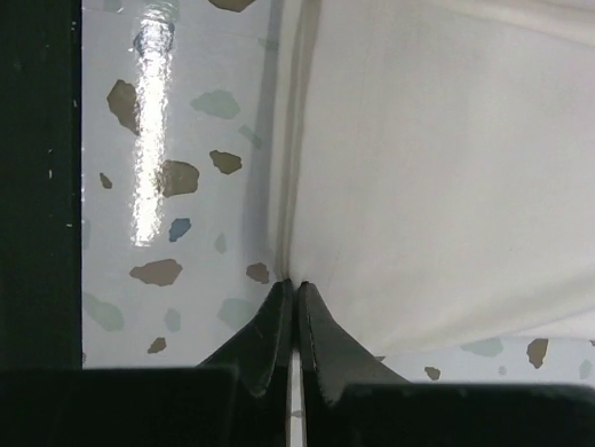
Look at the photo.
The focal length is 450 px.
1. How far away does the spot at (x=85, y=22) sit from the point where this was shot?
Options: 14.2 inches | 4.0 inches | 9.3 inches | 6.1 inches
6.1 inches
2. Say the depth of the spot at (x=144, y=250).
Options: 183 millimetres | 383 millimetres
183 millimetres
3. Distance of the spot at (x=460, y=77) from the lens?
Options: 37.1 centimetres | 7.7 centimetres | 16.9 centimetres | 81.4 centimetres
16.9 centimetres
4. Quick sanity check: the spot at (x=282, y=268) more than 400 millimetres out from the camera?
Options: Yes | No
No
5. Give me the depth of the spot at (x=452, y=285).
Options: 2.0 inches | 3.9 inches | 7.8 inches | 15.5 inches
7.8 inches
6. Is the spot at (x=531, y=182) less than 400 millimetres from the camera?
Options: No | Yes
Yes
